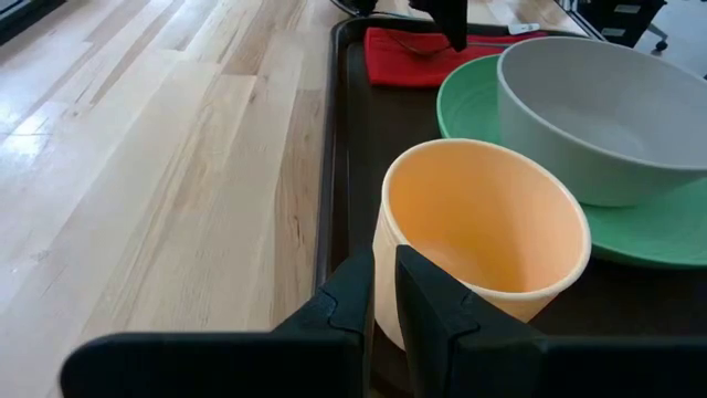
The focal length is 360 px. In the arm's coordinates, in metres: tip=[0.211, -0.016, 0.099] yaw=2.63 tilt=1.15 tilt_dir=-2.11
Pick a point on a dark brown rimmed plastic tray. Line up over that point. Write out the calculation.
Dark brown rimmed plastic tray: at (624, 300)
Where the gripper would land: (363, 386)
Gap right in the image ~ 0.169 m
Gap up in the image ~ 0.054 m
Image right, in the arm's axes = (cos(yaw), sin(yaw)) = (cos(2.63), sin(2.63)) = (-0.872, 0.490)
Image up, in the arm's axes = (-sin(yaw), cos(yaw)) = (-0.490, -0.872)
Move = gap right * image right + gap up * image up = 0.169 * (-0.872, 0.490) + 0.054 * (-0.490, -0.872) = (-0.174, 0.036) m
Goal = tip + move = (0.211, -0.016) + (-0.174, 0.036) = (0.037, 0.020) m
Distance to move = sqrt((-0.174)**2 + 0.036**2) = 0.178 m
Lined up already (within 0.02 m)? 0.178 >= 0.02, so no
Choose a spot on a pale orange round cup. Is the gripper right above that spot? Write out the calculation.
Pale orange round cup: at (477, 206)
Where the gripper would land: (363, 386)
Gap right in the image ~ 0.057 m
Gap up in the image ~ 0.070 m
Image right, in the arm's axes = (cos(yaw), sin(yaw)) = (cos(2.63), sin(2.63)) = (-0.872, 0.490)
Image up, in the arm's axes = (-sin(yaw), cos(yaw)) = (-0.490, -0.872)
Move = gap right * image right + gap up * image up = 0.057 * (-0.872, 0.490) + 0.070 * (-0.490, -0.872) = (-0.084, -0.033) m
Goal = tip + move = (0.211, -0.016) + (-0.084, -0.033) = (0.127, -0.049) m
Distance to move = sqrt((-0.084)**2 + (-0.033)**2) = 0.090 m
Lined up (within 0.02 m)? 0.090 >= 0.02, so no
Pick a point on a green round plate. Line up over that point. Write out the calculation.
Green round plate: at (652, 233)
Where the gripper would land: (363, 386)
Gap right in the image ~ 0.204 m
Gap up in the image ~ 0.098 m
Image right, in the arm's axes = (cos(yaw), sin(yaw)) = (cos(2.63), sin(2.63)) = (-0.872, 0.490)
Image up, in the arm's axes = (-sin(yaw), cos(yaw)) = (-0.490, -0.872)
Move = gap right * image right + gap up * image up = 0.204 * (-0.872, 0.490) + 0.098 * (-0.490, -0.872) = (-0.226, 0.015) m
Goal = tip + move = (0.211, -0.016) + (-0.226, 0.015) = (-0.015, -0.001) m
Distance to move = sqrt((-0.226)**2 + 0.015**2) = 0.226 m
Lined up already (within 0.02 m)? 0.226 >= 0.02, so no
